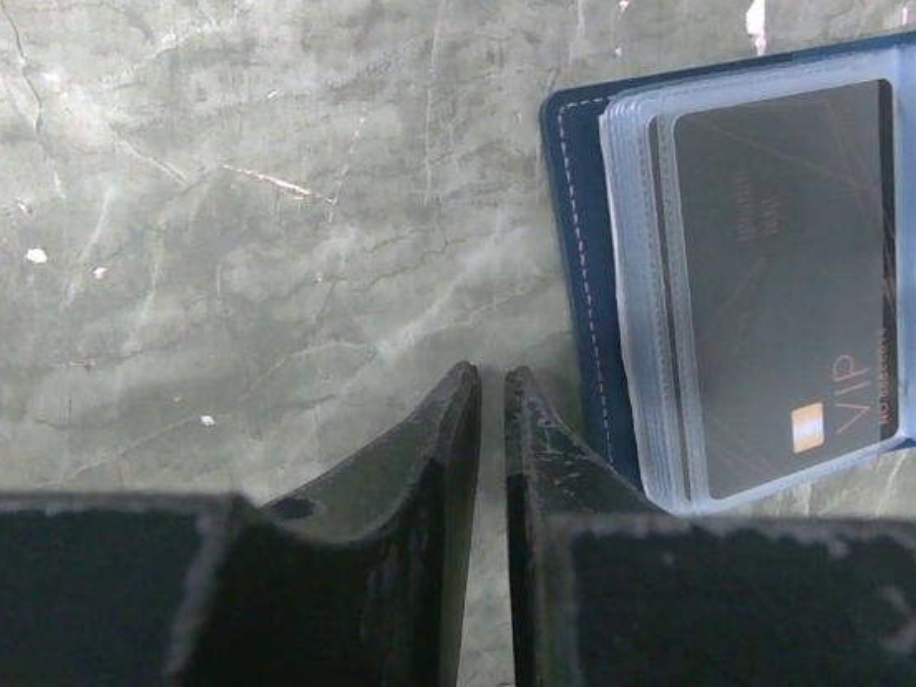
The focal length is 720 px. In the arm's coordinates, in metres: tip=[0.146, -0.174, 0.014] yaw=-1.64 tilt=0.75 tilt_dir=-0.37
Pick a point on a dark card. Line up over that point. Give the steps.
Dark card: pixel (784, 160)
Spot straight below the gripper: (482, 365)
Error right in the image ≈ 0.060 m
Error up in the image ≈ 0.045 m
Image right, in the arm's axes = (cos(yaw), sin(yaw)) = (cos(-1.64), sin(-1.64)) = (-0.069, -0.998)
Image up, in the arm's axes = (-sin(yaw), cos(yaw)) = (0.998, -0.069)
Move = error right * image right + error up * image up = 0.060 * (-0.069, -0.998) + 0.045 * (0.998, -0.069) = (0.041, -0.063) m
Target = tip + move = (0.146, -0.174) + (0.041, -0.063) = (0.187, -0.237) m
Distance to move = sqrt(0.041^2 + (-0.063)^2) = 0.075 m
Lined up before the move (within 0.02 m)? 0.075 >= 0.02, so no
